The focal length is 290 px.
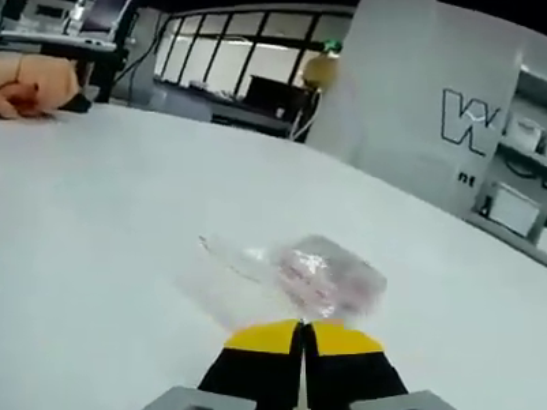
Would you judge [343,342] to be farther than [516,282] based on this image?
No

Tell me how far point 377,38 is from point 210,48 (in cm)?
326.1

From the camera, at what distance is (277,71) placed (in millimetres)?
3789

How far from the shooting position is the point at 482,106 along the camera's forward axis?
75.07 inches

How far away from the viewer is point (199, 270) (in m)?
0.173

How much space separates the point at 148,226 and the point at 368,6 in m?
3.141

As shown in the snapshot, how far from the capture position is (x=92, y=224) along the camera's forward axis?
0.550ft

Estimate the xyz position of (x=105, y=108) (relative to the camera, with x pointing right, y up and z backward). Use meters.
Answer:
(-0.365, 0.201, -0.519)

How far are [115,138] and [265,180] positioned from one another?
228mm

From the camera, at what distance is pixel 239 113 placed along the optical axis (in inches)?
90.07

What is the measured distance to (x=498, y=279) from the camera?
339mm

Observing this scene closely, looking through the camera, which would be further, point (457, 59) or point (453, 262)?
point (457, 59)

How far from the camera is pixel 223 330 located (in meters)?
0.133

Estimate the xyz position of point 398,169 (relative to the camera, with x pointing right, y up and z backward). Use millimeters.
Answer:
(1138, 316, -2436)

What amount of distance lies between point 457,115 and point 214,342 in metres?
2.663

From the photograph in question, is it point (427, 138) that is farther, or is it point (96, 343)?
point (427, 138)

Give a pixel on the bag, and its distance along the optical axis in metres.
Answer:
(298, 274), 0.200 metres

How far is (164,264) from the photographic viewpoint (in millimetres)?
164
